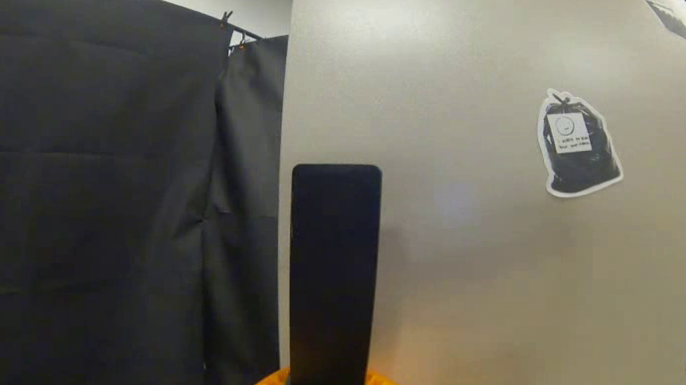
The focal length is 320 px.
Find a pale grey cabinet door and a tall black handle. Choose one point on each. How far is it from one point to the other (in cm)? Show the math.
Pale grey cabinet door: at (501, 263), depth ≈ 13.2 cm
Tall black handle: at (334, 302), depth ≈ 11.4 cm
Offset in the image plane ≈ 8.0 cm
Depth offset = 13.2 − 11.4 = 1.8 cm
Distance = √(offset in the image plane² + depth offset²) = √(8.0² + 1.8²) = 8.2 cm
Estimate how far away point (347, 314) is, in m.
0.114
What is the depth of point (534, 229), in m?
0.124
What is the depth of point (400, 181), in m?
0.147
